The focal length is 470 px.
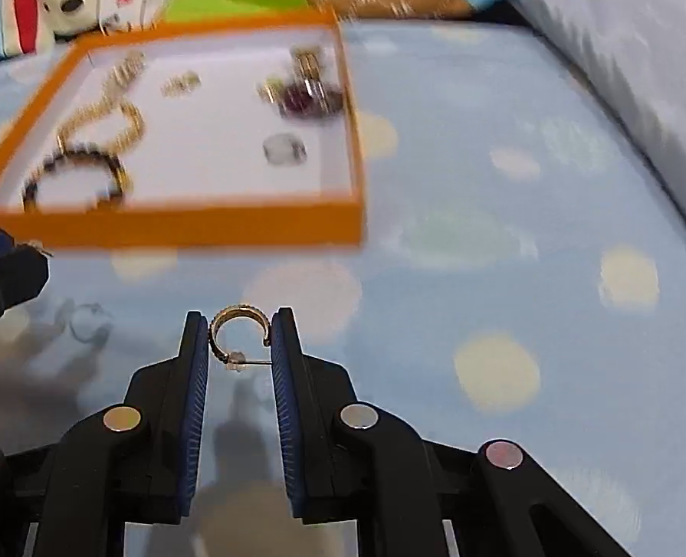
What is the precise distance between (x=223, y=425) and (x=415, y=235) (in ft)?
0.388

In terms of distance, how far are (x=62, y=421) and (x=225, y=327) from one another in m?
0.077

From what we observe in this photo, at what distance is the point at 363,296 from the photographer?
0.199m

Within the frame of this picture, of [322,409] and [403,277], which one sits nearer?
[322,409]

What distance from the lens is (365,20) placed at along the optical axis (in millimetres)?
378

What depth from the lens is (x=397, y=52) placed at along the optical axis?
32.6cm

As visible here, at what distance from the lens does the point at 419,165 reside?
248 mm

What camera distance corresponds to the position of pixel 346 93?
249 millimetres

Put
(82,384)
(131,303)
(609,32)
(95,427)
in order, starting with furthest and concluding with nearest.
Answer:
(609,32) → (131,303) → (82,384) → (95,427)

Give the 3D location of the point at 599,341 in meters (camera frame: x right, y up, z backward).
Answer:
(0.111, -0.030, -0.182)

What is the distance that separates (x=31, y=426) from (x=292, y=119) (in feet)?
0.721

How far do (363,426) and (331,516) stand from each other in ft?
0.054

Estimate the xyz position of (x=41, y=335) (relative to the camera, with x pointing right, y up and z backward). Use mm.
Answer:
(-131, -30, -180)

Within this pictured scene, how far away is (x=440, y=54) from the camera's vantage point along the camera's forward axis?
32.4cm

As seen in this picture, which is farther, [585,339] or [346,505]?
[585,339]

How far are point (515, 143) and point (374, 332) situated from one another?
0.150 meters

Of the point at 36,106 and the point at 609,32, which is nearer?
the point at 36,106

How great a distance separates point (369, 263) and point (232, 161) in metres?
0.102

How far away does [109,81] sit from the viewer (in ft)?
0.985

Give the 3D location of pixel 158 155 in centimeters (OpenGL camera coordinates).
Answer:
(-10.7, 7.2, -25.6)

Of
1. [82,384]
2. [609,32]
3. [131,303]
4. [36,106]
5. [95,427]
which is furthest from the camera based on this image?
[609,32]

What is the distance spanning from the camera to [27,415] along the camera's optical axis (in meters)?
0.158

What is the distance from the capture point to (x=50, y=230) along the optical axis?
19.5cm
